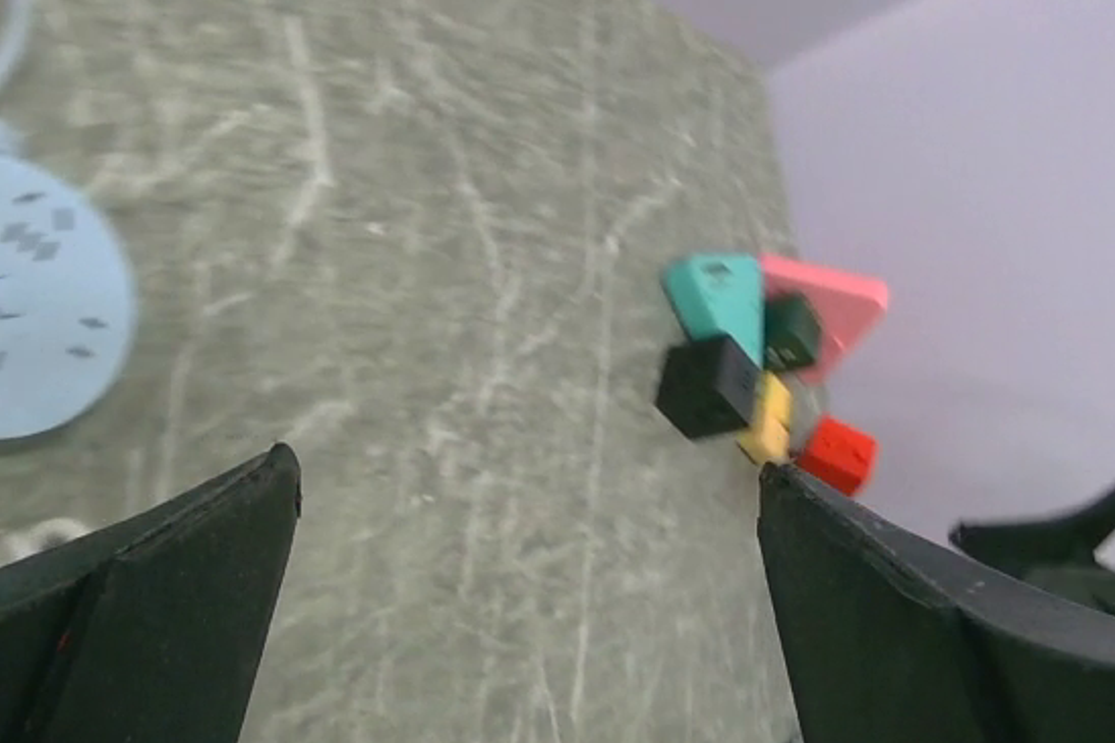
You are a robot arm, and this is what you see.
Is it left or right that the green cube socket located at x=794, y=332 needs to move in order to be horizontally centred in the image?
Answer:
left
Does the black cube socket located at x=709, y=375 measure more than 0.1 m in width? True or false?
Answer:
false
